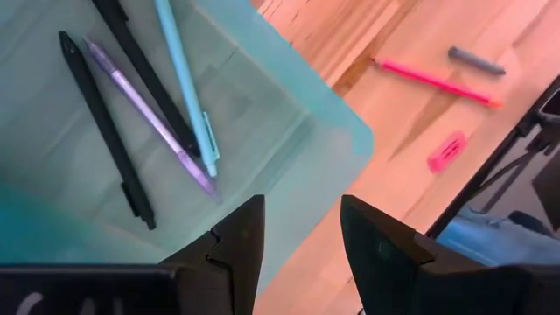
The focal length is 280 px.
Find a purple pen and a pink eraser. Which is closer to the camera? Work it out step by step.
Purple pen: pixel (98, 53), depth ≈ 18.2 cm
Pink eraser: pixel (442, 157), depth ≈ 31.8 cm
Comparison: 18.2 < 31.8
Closer: purple pen
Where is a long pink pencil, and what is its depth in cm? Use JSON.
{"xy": [389, 66], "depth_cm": 26.1}
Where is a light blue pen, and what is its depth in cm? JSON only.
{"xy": [199, 116], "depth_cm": 21.2}
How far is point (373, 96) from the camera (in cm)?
26.9
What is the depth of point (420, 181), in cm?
32.3
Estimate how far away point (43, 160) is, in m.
0.19
